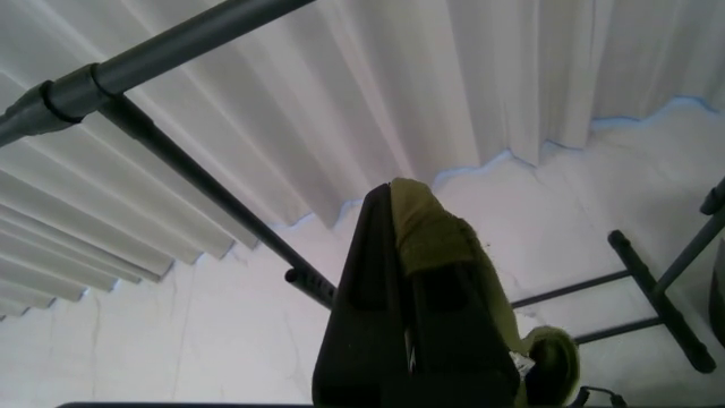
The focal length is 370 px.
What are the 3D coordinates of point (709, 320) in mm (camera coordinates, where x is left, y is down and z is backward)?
(-910, 298, -949)

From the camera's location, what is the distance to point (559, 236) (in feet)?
3.960

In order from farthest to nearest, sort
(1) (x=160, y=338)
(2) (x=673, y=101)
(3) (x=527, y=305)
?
(1) (x=160, y=338)
(2) (x=673, y=101)
(3) (x=527, y=305)

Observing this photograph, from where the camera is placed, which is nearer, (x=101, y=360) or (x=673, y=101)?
(x=673, y=101)

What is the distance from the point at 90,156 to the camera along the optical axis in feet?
3.731

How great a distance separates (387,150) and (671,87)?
3.185 feet

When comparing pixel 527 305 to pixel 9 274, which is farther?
pixel 9 274

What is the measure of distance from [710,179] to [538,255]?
564 mm

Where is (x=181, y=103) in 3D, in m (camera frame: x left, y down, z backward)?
(0.509, -0.291, -1.035)

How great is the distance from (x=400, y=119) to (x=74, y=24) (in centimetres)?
86.7

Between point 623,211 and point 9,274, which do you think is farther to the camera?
point 9,274

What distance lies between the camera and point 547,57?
1.038 metres

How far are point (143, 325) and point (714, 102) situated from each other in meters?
2.389

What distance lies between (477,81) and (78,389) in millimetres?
2044

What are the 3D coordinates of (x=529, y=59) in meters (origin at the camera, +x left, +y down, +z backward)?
(-0.473, -0.411, -1.021)

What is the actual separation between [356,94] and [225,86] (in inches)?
14.95

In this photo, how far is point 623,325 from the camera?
100.8 centimetres

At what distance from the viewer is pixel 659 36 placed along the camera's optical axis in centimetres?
103.7

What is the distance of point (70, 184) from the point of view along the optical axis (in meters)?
1.225

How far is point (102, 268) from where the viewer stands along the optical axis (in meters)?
1.657

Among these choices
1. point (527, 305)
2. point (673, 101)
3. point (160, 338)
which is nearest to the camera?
point (527, 305)

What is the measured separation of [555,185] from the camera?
1.302 meters

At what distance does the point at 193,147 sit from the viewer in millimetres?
1178
